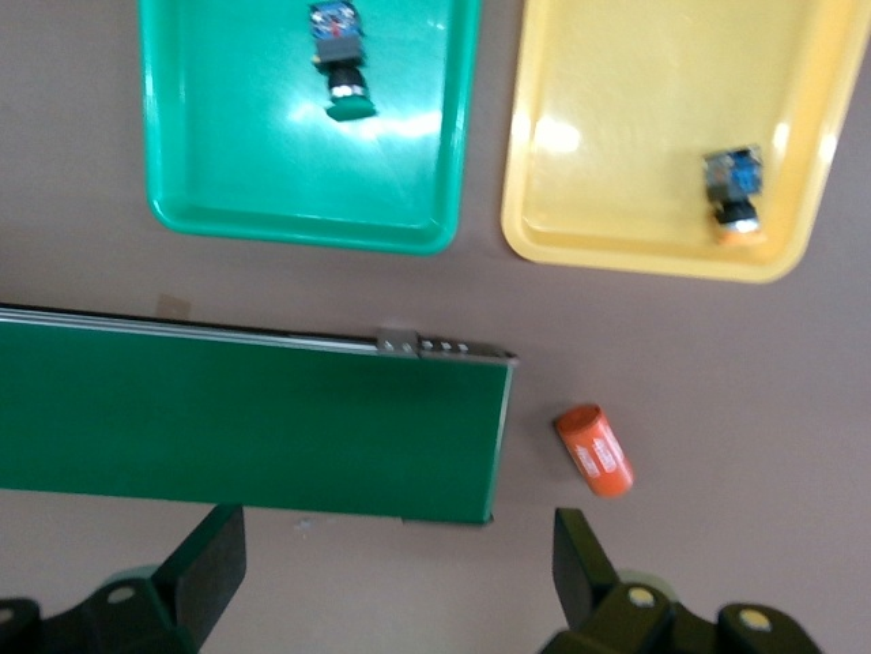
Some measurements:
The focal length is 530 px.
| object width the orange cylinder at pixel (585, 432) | 43 mm |
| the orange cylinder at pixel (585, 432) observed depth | 479 mm |
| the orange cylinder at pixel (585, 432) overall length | 91 mm |
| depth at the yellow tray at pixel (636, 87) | 433 mm |
